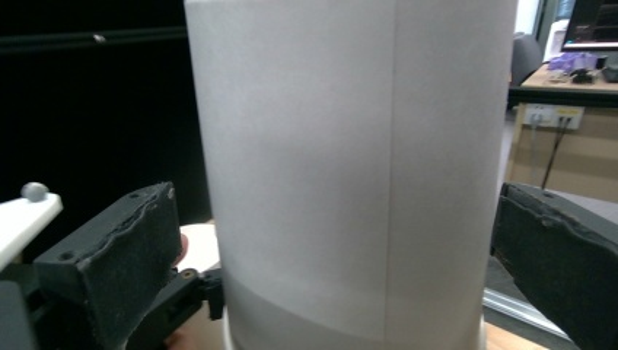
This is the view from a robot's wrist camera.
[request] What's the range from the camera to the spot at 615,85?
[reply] It's about 108.5 centimeters away.
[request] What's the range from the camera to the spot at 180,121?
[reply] It's about 125.9 centimeters away.
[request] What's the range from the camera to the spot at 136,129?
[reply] It's about 113.5 centimeters away.
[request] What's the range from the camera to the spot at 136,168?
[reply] It's about 117.1 centimeters away.
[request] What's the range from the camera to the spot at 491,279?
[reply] It's about 129.6 centimeters away.
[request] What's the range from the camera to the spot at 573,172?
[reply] It's about 122.4 centimeters away.
